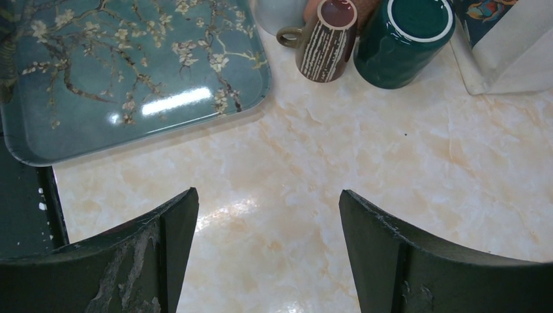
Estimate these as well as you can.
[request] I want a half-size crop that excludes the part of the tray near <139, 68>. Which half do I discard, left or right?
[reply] left
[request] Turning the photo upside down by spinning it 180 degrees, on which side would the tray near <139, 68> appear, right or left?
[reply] right
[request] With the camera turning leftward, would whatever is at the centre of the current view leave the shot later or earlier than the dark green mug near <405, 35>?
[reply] later
